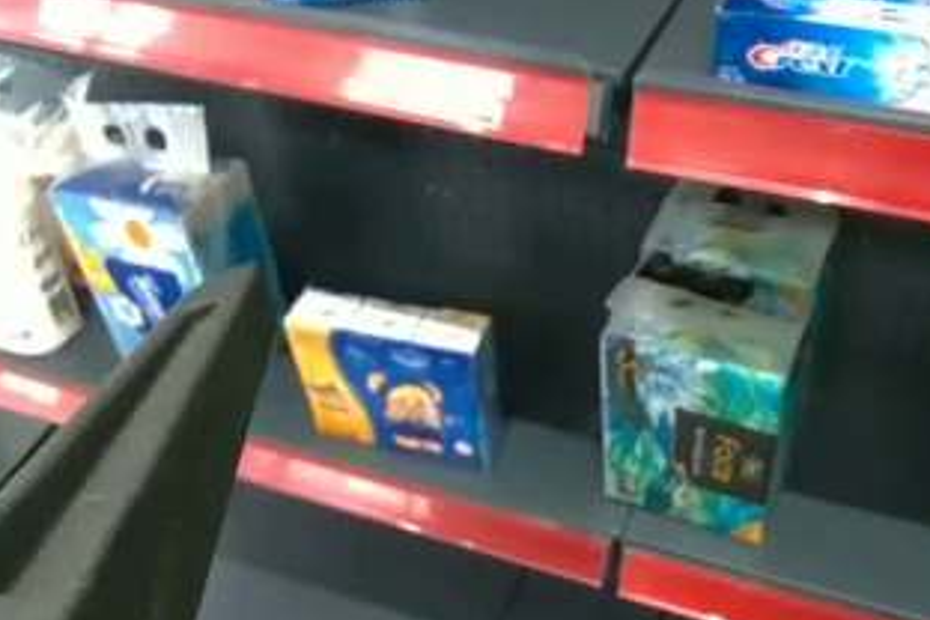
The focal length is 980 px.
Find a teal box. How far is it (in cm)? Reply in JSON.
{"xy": [159, 228], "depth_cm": 75.6}
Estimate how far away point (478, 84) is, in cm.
51.7
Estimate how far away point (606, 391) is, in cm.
70.2
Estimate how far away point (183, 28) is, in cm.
55.8
